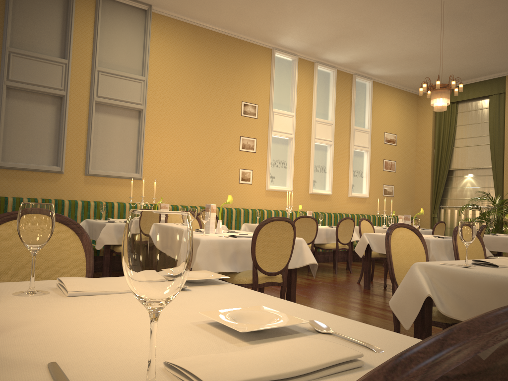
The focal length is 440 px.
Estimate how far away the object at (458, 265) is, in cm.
223.5
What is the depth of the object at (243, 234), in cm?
402.5
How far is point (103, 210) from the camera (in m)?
6.153
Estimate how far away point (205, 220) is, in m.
3.793
